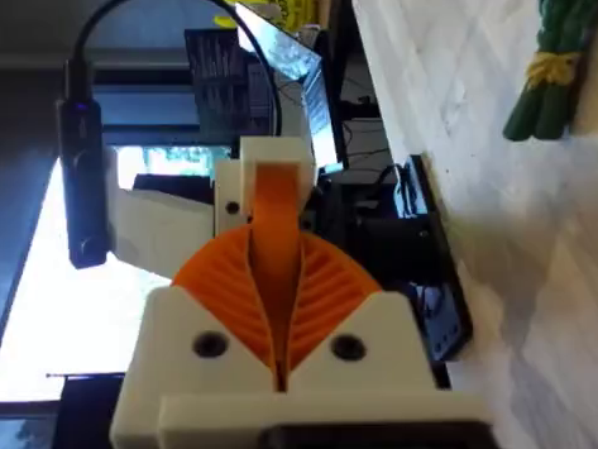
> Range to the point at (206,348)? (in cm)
11.6 cm
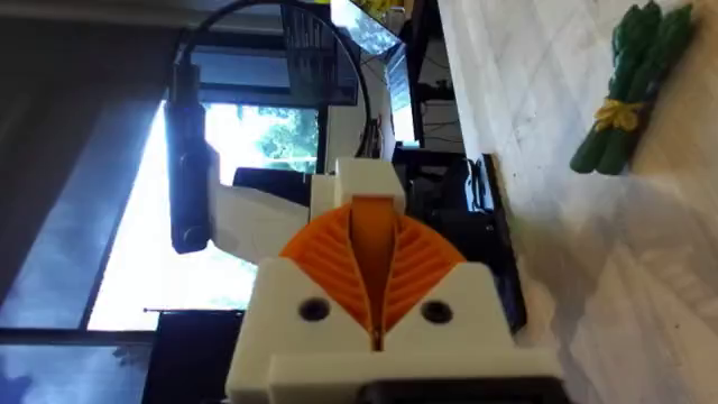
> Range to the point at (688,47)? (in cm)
21.6 cm
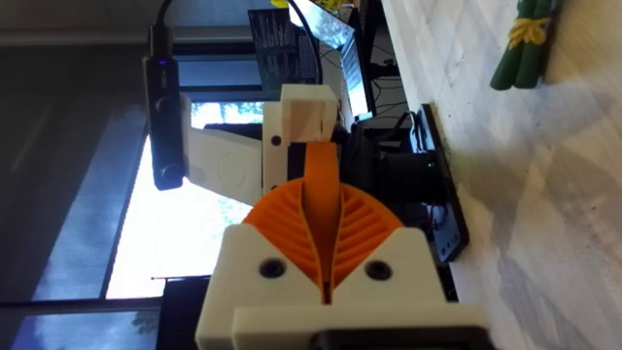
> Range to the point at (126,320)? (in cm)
228.0 cm
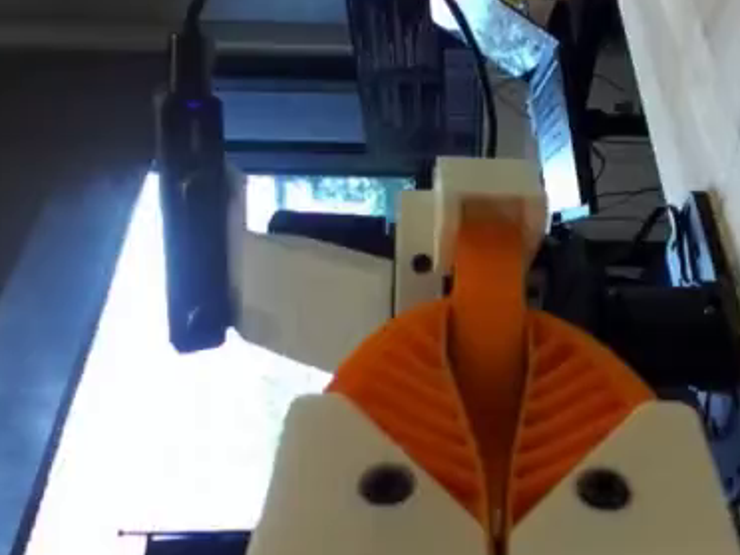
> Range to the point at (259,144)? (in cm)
358.4 cm
